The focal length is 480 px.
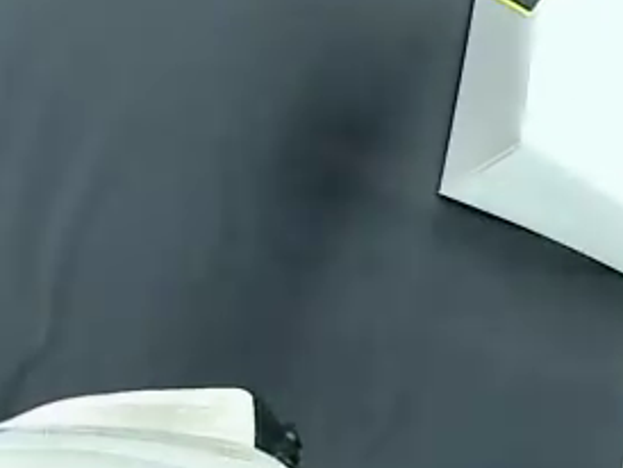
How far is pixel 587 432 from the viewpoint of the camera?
0.417 m

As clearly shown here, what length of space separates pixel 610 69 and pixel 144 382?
1.531 ft

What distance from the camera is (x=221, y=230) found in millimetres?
393

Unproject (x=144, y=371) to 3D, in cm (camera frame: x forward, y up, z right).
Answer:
(35.8, -10.4, -13.7)

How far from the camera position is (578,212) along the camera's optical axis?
0.357 metres

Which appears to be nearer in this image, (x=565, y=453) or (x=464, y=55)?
(x=565, y=453)

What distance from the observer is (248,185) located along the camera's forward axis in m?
0.405

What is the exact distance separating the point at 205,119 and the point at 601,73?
334 millimetres

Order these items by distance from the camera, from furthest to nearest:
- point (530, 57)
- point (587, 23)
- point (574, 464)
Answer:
point (574, 464)
point (587, 23)
point (530, 57)

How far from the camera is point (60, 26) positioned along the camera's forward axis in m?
0.409

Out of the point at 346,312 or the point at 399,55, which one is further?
the point at 399,55

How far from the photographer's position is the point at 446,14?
19.09 inches

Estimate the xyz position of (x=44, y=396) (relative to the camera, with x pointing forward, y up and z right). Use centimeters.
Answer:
(33.8, -11.8, -22.7)

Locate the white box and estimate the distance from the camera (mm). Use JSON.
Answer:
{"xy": [596, 105], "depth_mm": 321}

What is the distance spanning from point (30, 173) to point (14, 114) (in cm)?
7.0

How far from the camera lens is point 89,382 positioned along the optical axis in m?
0.348

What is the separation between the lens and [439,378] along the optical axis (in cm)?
39.9

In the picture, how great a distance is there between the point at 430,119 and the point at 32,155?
1.207 feet
